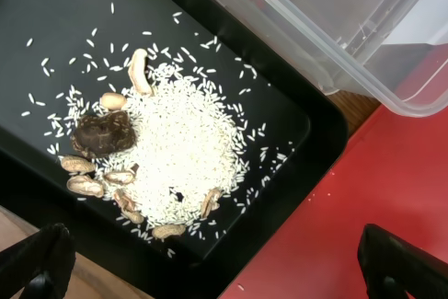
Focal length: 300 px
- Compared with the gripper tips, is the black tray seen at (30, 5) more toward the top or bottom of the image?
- Top.
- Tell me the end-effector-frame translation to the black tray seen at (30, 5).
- Left by 128 millimeters, up by 62 millimeters, forward by 151 millimeters.
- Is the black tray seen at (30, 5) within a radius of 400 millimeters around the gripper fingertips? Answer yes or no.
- Yes.
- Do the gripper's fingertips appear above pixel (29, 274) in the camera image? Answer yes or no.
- Yes.
